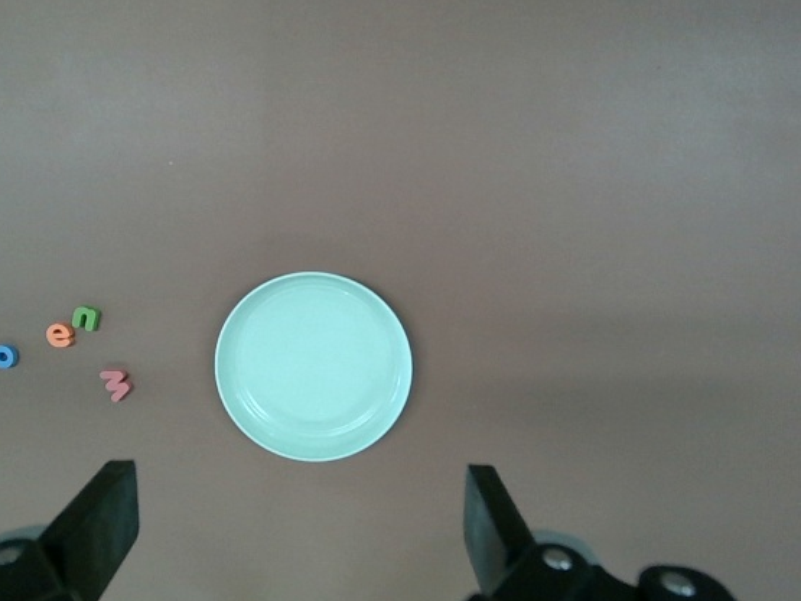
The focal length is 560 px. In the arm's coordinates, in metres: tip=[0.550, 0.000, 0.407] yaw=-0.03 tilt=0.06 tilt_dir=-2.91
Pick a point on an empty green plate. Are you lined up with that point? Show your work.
Empty green plate: pixel (315, 366)
Going straight down, the gripper lands at: (350, 283)
Gap right in the image ≈ -0.037 m
Gap up in the image ≈ -0.090 m
Image right, in the arm's axes = (cos(yaw), sin(yaw)) = (cos(-0.03), sin(-0.03)) = (1.000, -0.030)
Image up, in the arm's axes = (-sin(yaw), cos(yaw)) = (0.030, 1.000)
Move = gap right × image right + gap up × image up = -0.037 × (1.000, -0.030) + (-0.090) × (0.030, 1.000) = (-0.040, -0.089) m
New position = tip + move = (0.550, 0.000) + (-0.040, -0.089) = (0.510, -0.089) m
Length of the move = √((-0.040)² + (-0.089)²) = 0.098 m
Lined up (within 0.02 m)? 0.098 ≥ 0.02, so no
